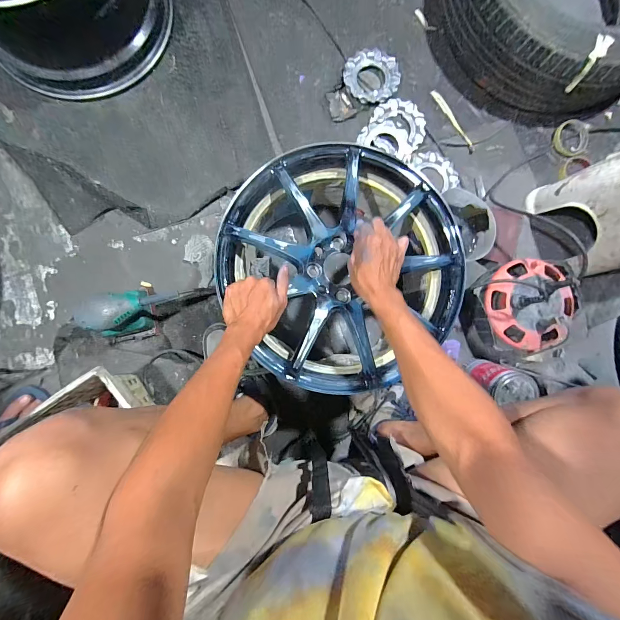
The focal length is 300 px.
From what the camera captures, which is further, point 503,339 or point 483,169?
point 483,169

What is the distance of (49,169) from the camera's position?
0.676 metres

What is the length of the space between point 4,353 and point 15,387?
8.1 cm

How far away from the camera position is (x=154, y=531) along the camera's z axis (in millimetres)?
218

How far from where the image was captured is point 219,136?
0.705 m

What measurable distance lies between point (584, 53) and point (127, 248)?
3.375 feet

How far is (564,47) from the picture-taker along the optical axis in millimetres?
590

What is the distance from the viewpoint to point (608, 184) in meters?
0.576

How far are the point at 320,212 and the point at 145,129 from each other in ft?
1.489

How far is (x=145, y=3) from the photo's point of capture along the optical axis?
0.656 meters

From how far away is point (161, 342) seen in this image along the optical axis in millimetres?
689

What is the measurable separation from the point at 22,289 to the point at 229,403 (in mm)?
660

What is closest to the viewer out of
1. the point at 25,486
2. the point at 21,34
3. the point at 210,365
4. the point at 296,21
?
the point at 25,486

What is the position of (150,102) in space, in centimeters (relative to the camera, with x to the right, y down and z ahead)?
(-37.6, -48.9, 71.1)

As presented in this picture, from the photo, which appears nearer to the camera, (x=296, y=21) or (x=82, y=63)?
(x=82, y=63)

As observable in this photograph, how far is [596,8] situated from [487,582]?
1266mm

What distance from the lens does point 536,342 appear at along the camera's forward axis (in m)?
0.665

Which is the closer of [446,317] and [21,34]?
[446,317]

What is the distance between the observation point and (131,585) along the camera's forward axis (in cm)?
18.9

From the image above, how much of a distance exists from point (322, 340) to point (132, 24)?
0.815 meters

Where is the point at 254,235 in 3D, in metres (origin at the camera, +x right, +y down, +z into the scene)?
(-0.093, -0.125, 0.507)

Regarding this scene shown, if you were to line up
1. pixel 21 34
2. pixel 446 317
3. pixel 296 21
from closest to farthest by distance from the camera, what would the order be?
pixel 446 317
pixel 21 34
pixel 296 21

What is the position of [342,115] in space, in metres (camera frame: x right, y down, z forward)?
(0.079, -0.473, 0.734)
